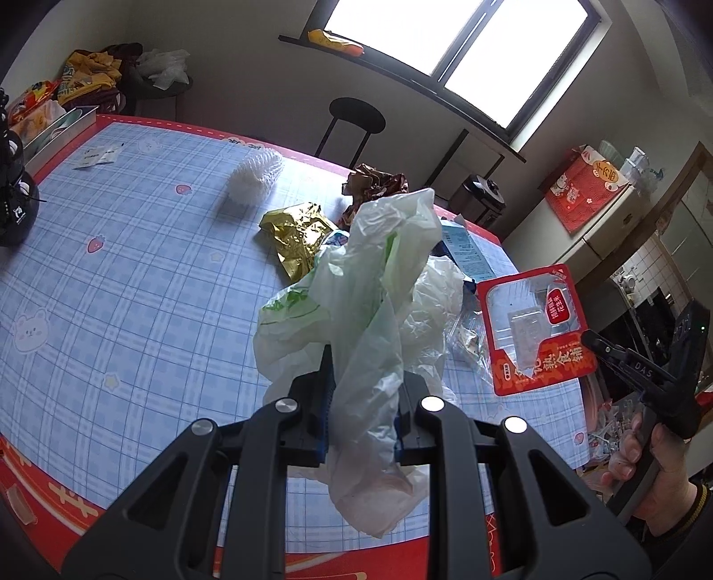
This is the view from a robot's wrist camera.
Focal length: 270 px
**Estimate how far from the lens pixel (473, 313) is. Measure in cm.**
42.6 centimetres

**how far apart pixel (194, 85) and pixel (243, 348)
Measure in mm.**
1233 millimetres

